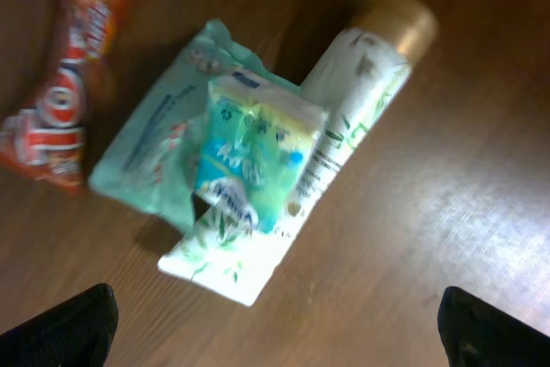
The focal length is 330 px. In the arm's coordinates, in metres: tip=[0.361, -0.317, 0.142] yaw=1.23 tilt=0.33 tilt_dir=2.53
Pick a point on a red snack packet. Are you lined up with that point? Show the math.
Red snack packet: at (38, 142)
Going straight down, the gripper lands at: (262, 229)
Gap right in the image ≈ -0.131 m
Gap up in the image ≈ 0.046 m
Image right, in the arm's axes = (cos(yaw), sin(yaw)) = (cos(1.23), sin(1.23)) = (0.334, 0.942)
Image up, in the arm's axes = (-sin(yaw), cos(yaw)) = (-0.942, 0.334)
Move = gap right × image right + gap up × image up = -0.131 × (0.334, 0.942) + 0.046 × (-0.942, 0.334) = (-0.087, -0.108) m
Goal = tip + move = (0.361, -0.317) + (-0.087, -0.108) = (0.274, -0.425) m
Length of the move = √((-0.087)² + (-0.108)²) = 0.139 m
Lined up (within 0.02 m)? 0.139 ≥ 0.02, so no
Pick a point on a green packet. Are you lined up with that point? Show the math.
Green packet: at (144, 171)
Going straight down, the gripper lands at: (262, 229)
Gap right in the image ≈ -0.070 m
Gap up in the image ≈ 0.029 m
Image right, in the arm's axes = (cos(yaw), sin(yaw)) = (cos(1.23), sin(1.23)) = (0.334, 0.942)
Image up, in the arm's axes = (-sin(yaw), cos(yaw)) = (-0.942, 0.334)
Move = gap right × image right + gap up × image up = -0.070 × (0.334, 0.942) + 0.029 × (-0.942, 0.334) = (-0.051, -0.056) m
Goal = tip + move = (0.361, -0.317) + (-0.051, -0.056) = (0.310, -0.373) m
Length of the move = √((-0.051)² + (-0.056)²) = 0.076 m
Lined up (within 0.02 m)? 0.076 ≥ 0.02, so no
